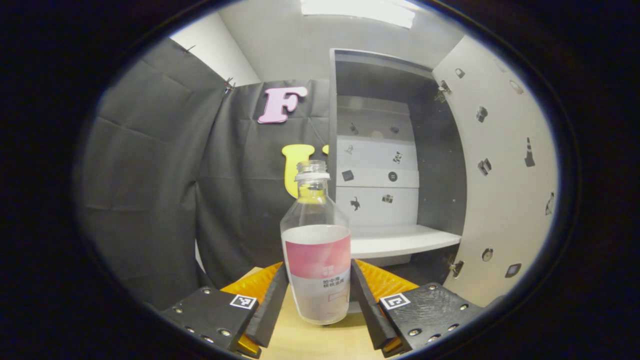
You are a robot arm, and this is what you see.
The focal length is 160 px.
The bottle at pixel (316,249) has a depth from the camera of 10.6 cm.
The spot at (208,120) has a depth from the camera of 86.0 cm.
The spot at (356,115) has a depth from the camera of 64.7 cm.
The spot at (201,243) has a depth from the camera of 76.0 cm.
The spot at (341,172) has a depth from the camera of 61.2 cm.
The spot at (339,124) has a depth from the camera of 64.6 cm.
